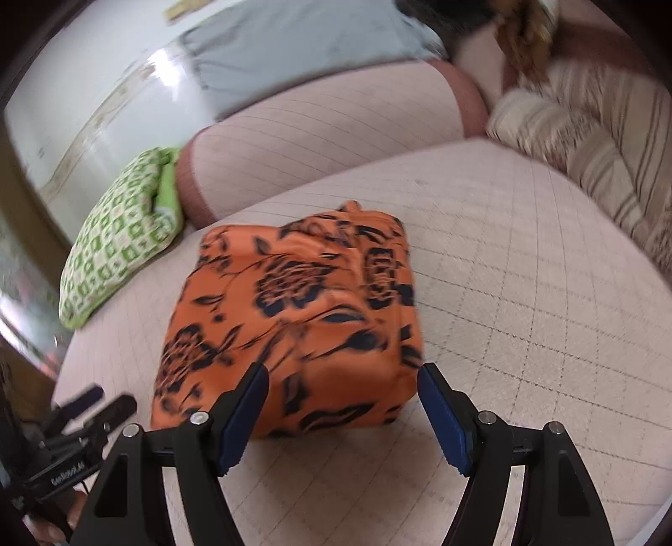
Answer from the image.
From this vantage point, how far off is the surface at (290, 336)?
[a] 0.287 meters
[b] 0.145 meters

[b]

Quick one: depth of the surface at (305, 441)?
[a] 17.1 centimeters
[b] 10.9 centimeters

[a]

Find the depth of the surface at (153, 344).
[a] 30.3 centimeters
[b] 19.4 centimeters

[a]

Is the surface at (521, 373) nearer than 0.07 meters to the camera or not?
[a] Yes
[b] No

[b]

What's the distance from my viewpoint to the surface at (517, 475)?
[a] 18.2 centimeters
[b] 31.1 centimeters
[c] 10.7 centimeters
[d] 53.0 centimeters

[c]

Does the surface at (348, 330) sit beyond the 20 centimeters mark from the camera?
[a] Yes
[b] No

[b]

